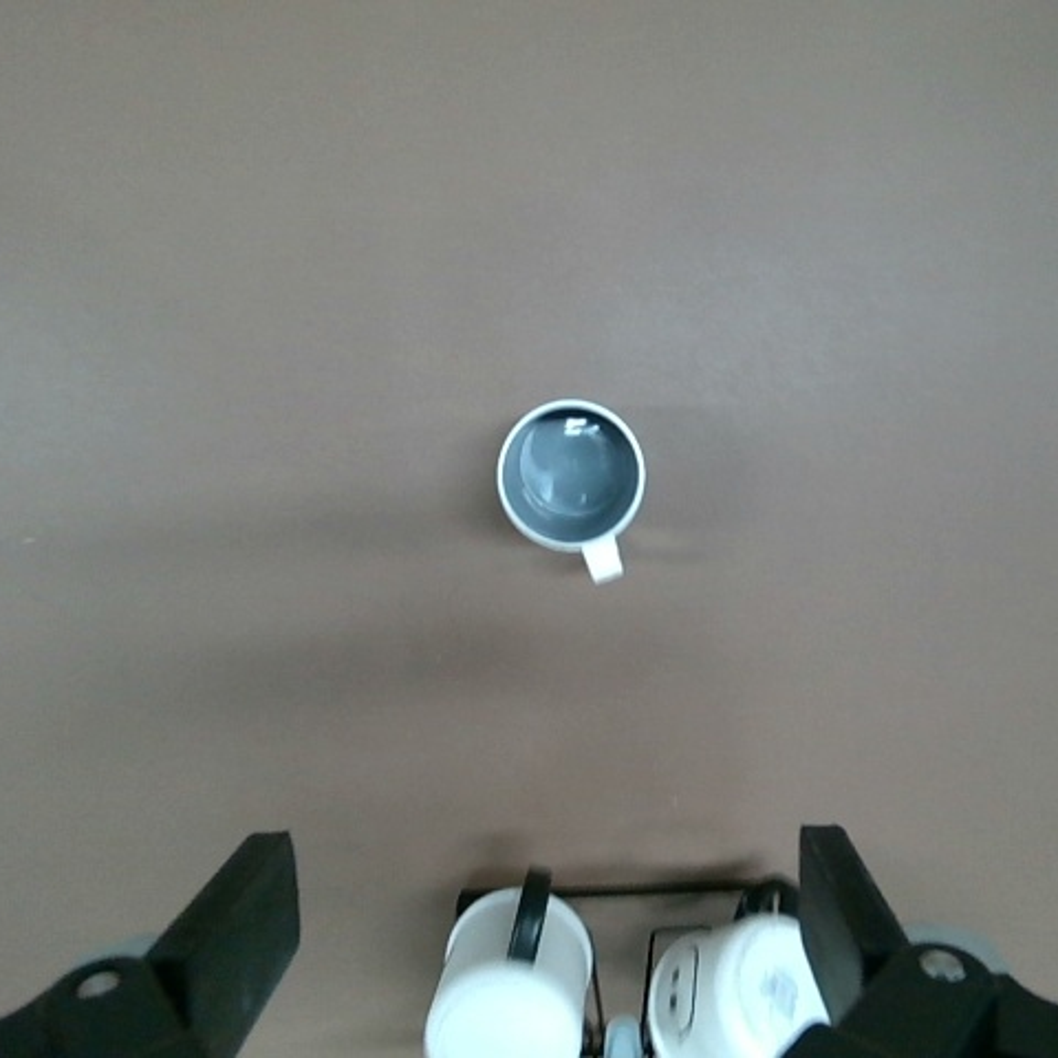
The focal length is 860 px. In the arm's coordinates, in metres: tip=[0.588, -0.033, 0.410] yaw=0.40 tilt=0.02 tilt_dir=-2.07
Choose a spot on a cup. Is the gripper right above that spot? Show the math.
Cup: pixel (519, 968)
Spot straight below the gripper: (589, 557)
Gap right in the image ≈ -0.041 m
Gap up in the image ≈ -0.219 m
Image right, in the arm's axes = (cos(yaw), sin(yaw)) = (cos(0.40), sin(0.40)) = (0.921, 0.389)
Image up, in the arm's axes = (-sin(yaw), cos(yaw)) = (-0.389, 0.921)
Move = gap right × image right + gap up × image up = -0.041 × (0.921, 0.389) + (-0.219) × (-0.389, 0.921) = (0.047, -0.218) m
Goal = tip + move = (0.588, -0.033) + (0.047, -0.218) = (0.635, -0.251) m
Length of the move = √(0.047² + (-0.218)²) = 0.223 m
Lined up (within 0.02 m)? 0.223 ≥ 0.02, so no
